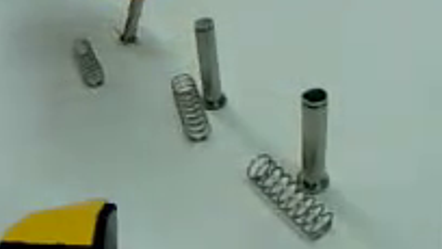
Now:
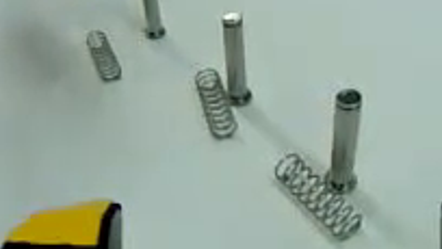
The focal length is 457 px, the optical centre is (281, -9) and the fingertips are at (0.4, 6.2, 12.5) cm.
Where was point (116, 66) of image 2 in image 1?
[100, 72]
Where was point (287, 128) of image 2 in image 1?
[259, 130]
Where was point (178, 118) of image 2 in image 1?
[158, 122]
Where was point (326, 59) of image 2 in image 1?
[300, 60]
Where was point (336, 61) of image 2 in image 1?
[310, 62]
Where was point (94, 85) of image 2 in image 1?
[78, 91]
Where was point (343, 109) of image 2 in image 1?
[309, 107]
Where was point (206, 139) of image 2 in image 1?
[182, 142]
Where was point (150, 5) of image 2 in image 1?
[134, 13]
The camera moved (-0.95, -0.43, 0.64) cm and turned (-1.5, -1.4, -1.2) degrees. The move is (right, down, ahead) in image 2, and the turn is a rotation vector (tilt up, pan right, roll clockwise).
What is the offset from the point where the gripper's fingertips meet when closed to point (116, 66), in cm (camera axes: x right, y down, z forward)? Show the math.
In image 1: (100, 72)
Lens distortion: too large to triangulate
Estimated depth ≈ 29.9 cm
Right of the camera ≈ -11.4 cm
Down from the camera ≈ 5.1 cm
Offset = (right, down, depth) - fingertips = (-11.4, 5.1, 29.9) - (0.4, 6.2, 12.5) = (-11.8, -1.1, 17.4) cm
Between the fingers? no
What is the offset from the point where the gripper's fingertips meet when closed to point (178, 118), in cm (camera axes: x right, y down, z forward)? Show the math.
In image 1: (158, 122)
Lens distortion: too large to triangulate
Estimated depth ≈ 26.0 cm
Right of the camera ≈ -6.1 cm
Down from the camera ≈ 7.5 cm
Offset = (right, down, depth) - fingertips = (-6.1, 7.5, 26.0) - (0.4, 6.2, 12.5) = (-6.5, 1.3, 13.5) cm
Between the fingers? no
